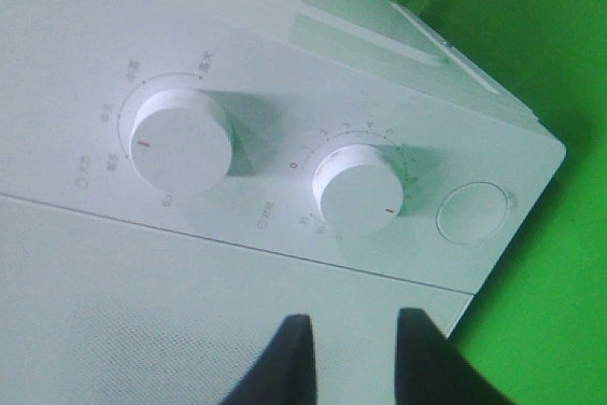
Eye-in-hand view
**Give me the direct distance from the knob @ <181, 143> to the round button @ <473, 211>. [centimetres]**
13.5 cm

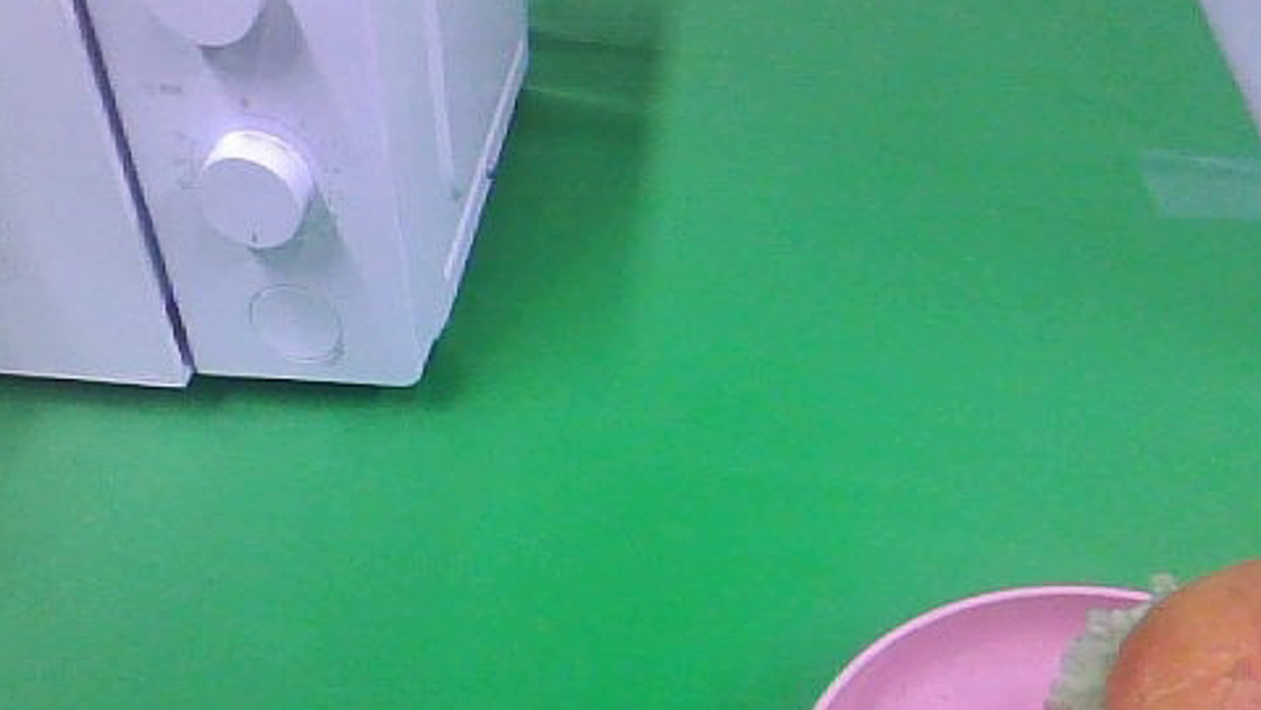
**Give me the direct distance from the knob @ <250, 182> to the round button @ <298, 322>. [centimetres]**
7.1 cm

